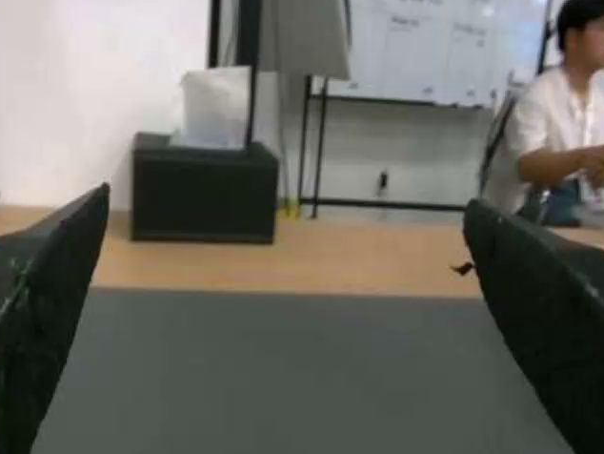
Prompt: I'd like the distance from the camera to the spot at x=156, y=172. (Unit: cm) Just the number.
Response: 58.0

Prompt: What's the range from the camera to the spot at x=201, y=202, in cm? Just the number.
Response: 60.8

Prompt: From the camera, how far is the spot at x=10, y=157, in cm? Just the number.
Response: 63.2

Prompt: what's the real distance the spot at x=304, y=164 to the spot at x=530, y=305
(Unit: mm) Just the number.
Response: 2894

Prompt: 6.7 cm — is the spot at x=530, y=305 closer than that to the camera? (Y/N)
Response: N.

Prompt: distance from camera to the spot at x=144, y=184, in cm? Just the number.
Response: 57.8

